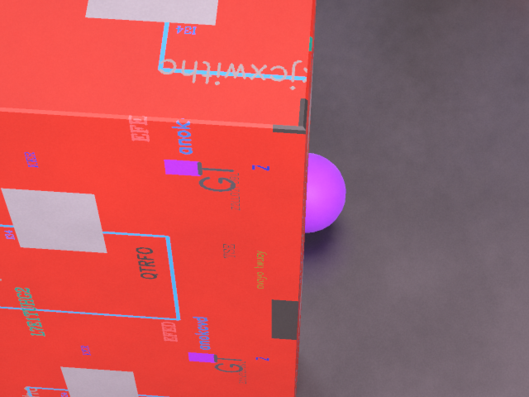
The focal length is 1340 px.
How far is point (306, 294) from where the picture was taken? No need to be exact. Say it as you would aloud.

Sixty-six centimetres

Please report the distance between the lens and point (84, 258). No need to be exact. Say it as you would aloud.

Forty-four centimetres

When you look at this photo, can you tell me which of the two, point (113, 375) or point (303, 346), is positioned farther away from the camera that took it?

Point (303, 346)

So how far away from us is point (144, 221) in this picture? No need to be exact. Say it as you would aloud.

Forty-two centimetres

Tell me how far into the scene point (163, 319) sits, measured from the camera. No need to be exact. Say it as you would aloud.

Forty-eight centimetres

